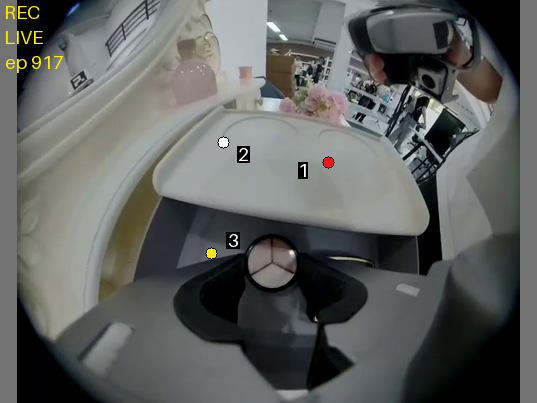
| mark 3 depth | 10.9 cm. |
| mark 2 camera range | 10.0 cm. |
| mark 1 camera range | 9.3 cm. |
